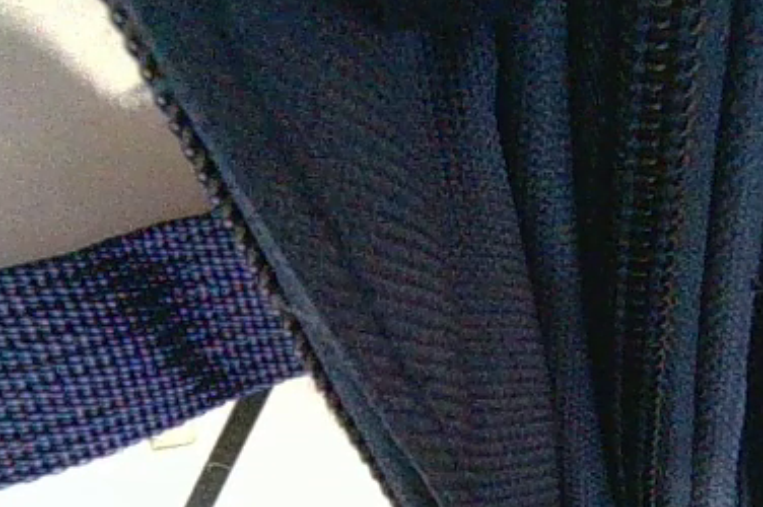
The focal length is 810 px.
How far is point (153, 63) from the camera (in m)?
0.048
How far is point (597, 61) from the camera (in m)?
0.079
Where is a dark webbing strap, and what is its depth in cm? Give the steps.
Position in the image: (37, 370)
Edges: (23, 266), (81, 462)
Size in the image = √((81 - 23)² + (462 - 266)²) = 204 px
Physical size ≈ 2.4 cm
Depth = focal length · physical size / size in the image = 810 · 2.4 / 204 = 9.5 cm
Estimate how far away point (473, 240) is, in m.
0.077
